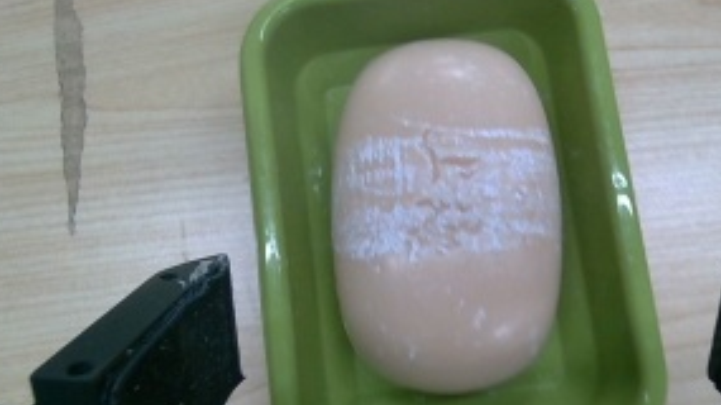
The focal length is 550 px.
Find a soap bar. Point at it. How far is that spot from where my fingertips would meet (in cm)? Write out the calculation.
Where the fingertips would meet: pixel (464, 310), depth ≈ 11.4 cm
Soap bar: pixel (446, 178), depth ≈ 13.0 cm
Ahead = object depth - fingertip depth = 13.0 - 11.4 = 1.6 cm
Right of the fingertips ≈ -0.3 cm
Down from the fingertips ≈ -3.0 cm
Distance = √(ahead² + right² + down²) = √(1.6² + (-0.3)² + (-3.0)²) = 3.4 cm
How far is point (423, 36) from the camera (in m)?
0.160
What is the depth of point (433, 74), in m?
0.135
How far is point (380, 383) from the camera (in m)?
0.152
